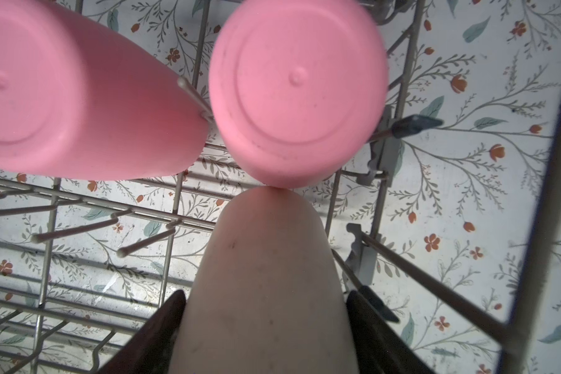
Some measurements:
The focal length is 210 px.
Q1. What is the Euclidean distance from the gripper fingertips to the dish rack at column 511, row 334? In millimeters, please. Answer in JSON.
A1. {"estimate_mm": 78}

